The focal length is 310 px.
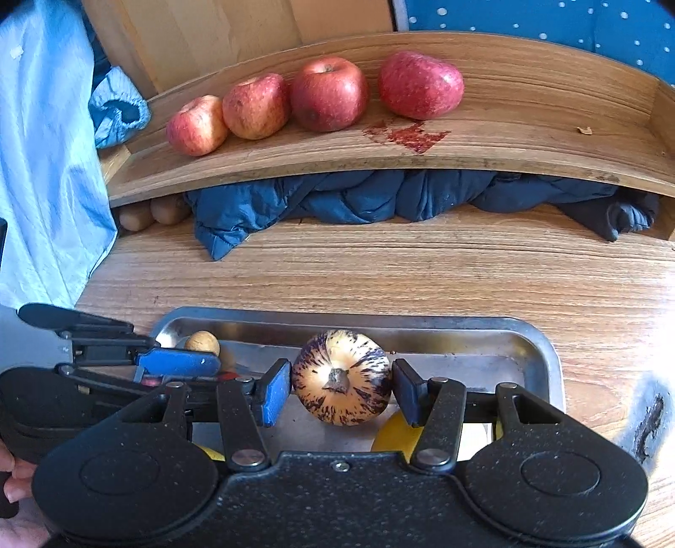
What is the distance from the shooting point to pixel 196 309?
23.6cm

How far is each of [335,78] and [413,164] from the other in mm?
92

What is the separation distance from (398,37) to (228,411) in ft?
0.970

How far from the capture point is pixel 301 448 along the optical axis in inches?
6.90

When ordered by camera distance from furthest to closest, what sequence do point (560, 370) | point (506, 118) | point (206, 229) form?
point (206, 229) > point (506, 118) > point (560, 370)

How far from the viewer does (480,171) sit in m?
0.215

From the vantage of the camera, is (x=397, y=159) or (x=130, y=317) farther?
(x=130, y=317)

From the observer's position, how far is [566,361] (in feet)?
0.541

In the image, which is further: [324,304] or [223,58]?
[223,58]

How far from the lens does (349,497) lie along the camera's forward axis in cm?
4.7

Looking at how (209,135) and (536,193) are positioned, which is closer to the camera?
(536,193)

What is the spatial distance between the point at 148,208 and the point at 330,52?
0.904ft

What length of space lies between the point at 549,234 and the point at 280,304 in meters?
0.231

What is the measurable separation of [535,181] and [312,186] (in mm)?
188

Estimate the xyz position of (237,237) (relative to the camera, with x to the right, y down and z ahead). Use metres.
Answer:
(-0.099, -0.049, 0.284)

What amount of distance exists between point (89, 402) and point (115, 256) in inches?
12.69

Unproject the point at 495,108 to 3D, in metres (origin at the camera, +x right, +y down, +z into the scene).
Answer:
(0.137, -0.162, 0.223)

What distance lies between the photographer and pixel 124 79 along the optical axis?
0.240m

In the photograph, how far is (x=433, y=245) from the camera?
0.241m

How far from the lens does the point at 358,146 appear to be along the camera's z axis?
223mm

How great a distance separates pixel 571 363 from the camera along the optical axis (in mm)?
163

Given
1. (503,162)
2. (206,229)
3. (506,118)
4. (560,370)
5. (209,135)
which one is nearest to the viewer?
(560,370)

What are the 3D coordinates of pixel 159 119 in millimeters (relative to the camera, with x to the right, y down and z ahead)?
(-230, -216, 307)
